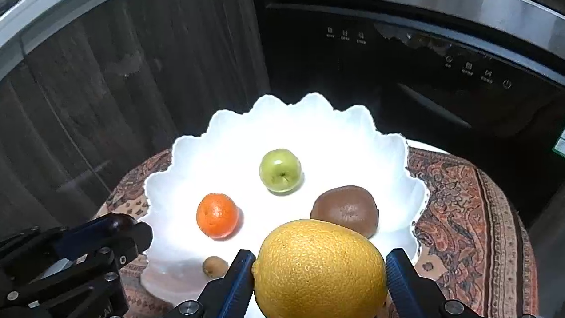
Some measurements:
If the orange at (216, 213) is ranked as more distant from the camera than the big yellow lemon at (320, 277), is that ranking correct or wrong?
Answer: Correct.
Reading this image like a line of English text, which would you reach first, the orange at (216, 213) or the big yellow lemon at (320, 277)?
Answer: The orange.
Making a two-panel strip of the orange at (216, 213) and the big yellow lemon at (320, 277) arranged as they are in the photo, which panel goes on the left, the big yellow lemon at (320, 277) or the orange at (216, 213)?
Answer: The orange.
